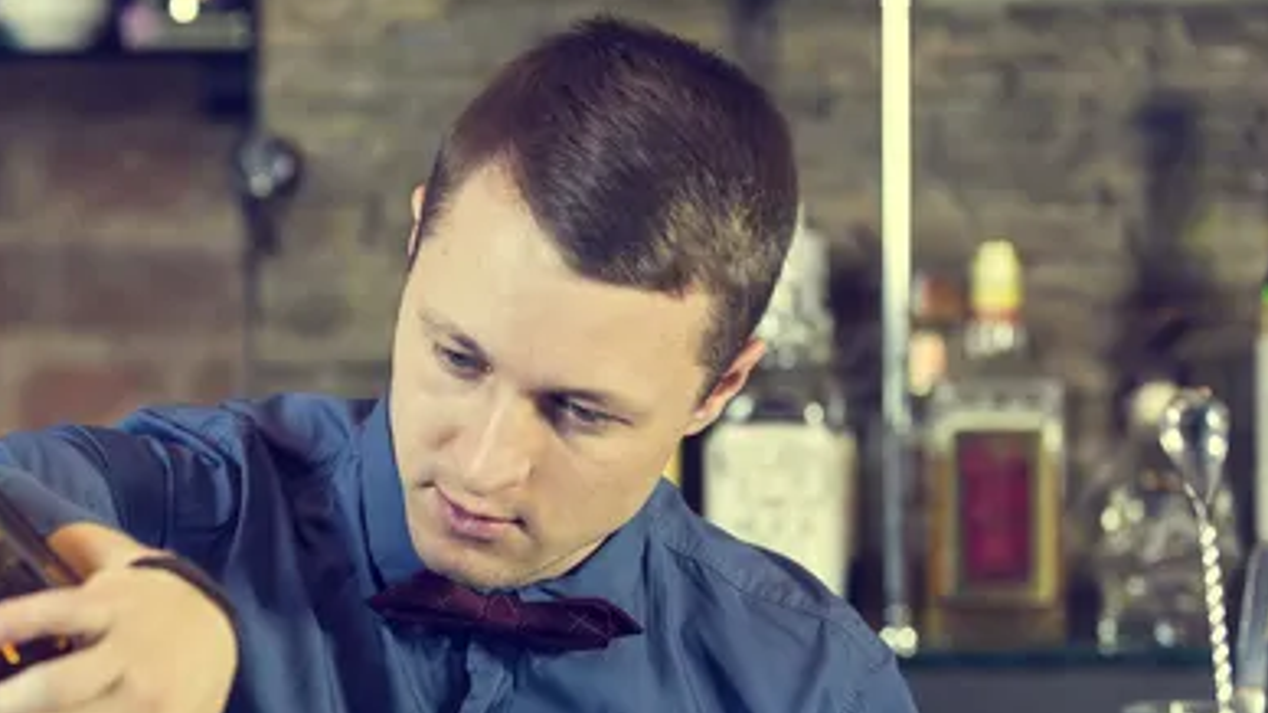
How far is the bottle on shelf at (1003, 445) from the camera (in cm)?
278.7
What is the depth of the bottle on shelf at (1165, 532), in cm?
279.3
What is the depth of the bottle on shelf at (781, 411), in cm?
273.6
